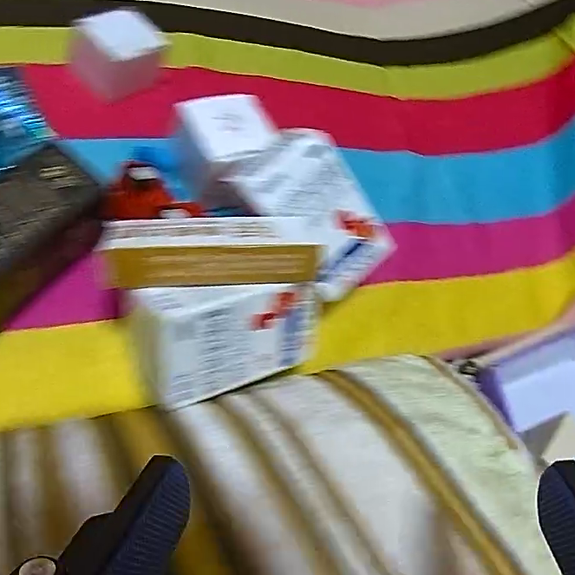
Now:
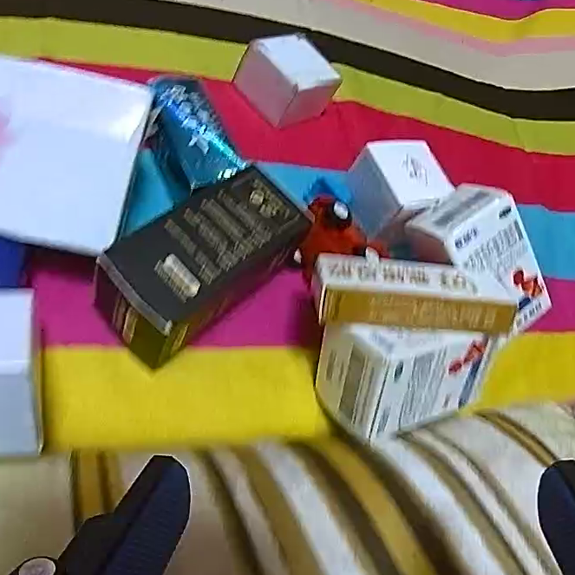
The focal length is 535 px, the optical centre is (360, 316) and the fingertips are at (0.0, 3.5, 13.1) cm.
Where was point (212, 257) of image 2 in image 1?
[6, 235]
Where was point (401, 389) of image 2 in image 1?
[198, 349]
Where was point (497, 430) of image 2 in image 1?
[329, 389]
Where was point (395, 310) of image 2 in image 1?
[183, 266]
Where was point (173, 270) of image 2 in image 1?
out of view
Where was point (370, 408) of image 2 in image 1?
[166, 373]
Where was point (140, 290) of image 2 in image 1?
out of view
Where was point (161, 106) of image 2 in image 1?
out of view
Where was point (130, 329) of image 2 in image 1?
out of view
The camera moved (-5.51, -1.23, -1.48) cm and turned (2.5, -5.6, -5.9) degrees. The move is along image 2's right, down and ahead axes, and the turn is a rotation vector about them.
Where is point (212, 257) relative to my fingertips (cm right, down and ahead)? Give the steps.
Same point in image 1: (6, 235)
Lens distortion: too large to triangulate
Depth ≈ 18.4 cm
Right of the camera = (x - centre x) × depth / focal length = (212 - 360) × 18.4 / 535 = -5.1 cm
Down from the camera = (y - centre y) × depth / focal length = (257 - 316) × 18.4 / 535 = -2.0 cm
From the fingertips = (right, down, depth) - fingertips = (-5.1, -2.0, 18.4) - (0.0, 3.5, 13.1) = (-5.1, -5.5, 5.3) cm
Between the fingers? no
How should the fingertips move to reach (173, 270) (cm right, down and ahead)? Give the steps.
Same point in image 1: out of view, so can't triangulate
Depth ≈ 17.4 cm
Right of the camera ≈ -6.4 cm
Down from the camera ≈ -1.6 cm
From the fingertips = (right, down, depth) - fingertips = (-6.4, -1.6, 17.4) - (0.0, 3.5, 13.1) = (-6.4, -5.1, 4.3) cm
Between the fingers? no
